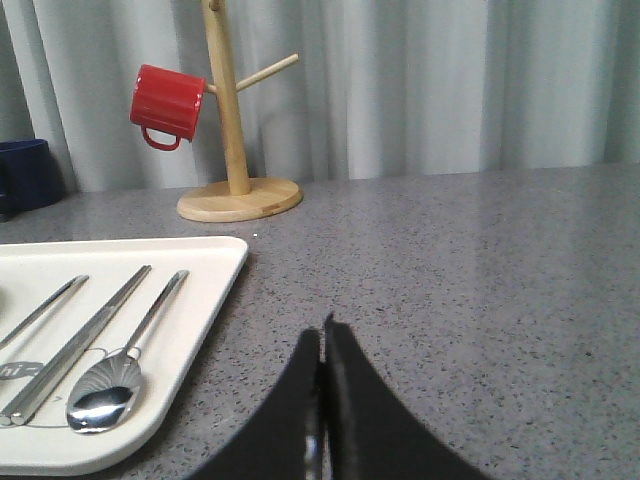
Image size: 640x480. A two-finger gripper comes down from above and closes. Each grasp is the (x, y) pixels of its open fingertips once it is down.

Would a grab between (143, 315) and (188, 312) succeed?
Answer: No

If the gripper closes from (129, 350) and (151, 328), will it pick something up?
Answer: No

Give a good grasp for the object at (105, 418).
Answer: [[120, 340], [161, 337]]

